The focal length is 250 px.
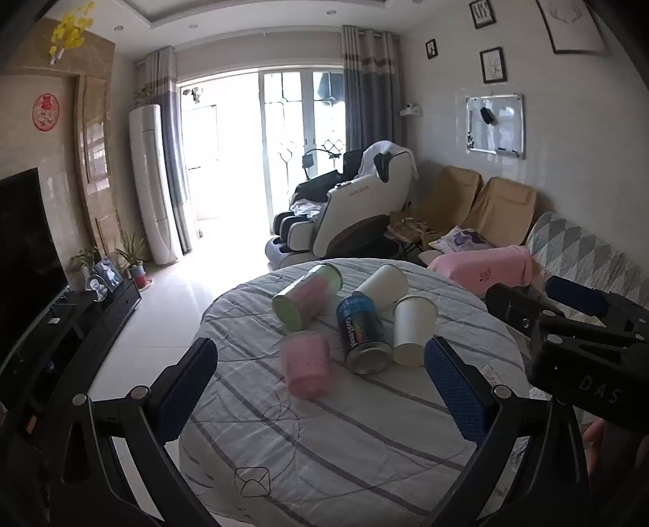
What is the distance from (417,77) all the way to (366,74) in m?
0.56

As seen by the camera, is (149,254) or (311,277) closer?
(311,277)

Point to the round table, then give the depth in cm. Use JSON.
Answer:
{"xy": [365, 466], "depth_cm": 19.0}

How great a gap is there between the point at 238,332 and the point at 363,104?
105.18 inches

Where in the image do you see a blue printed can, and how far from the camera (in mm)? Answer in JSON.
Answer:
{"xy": [362, 337], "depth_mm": 298}

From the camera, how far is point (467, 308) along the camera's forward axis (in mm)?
410

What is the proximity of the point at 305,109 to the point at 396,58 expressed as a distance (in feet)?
4.18

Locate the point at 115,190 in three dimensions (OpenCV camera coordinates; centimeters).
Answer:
(-189.4, -71.8, 167.5)

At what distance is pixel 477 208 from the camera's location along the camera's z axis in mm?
1432

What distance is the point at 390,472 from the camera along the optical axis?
0.590ft

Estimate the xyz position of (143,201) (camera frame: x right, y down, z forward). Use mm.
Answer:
(-1775, -668, 2012)

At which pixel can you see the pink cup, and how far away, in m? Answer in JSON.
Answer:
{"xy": [306, 363], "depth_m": 0.268}

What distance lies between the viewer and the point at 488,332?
1.128 feet

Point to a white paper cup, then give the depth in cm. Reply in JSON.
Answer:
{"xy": [414, 330], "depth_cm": 30.6}

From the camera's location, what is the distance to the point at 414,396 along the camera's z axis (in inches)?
10.44

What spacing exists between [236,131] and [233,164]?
426 millimetres

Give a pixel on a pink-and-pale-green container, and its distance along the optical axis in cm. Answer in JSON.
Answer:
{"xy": [307, 300], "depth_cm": 38.8}

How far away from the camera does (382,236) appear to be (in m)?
2.07

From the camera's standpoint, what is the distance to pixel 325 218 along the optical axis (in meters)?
1.75

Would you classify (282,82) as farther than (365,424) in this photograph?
Yes

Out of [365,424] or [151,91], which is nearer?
[365,424]

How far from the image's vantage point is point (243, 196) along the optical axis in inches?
116.96
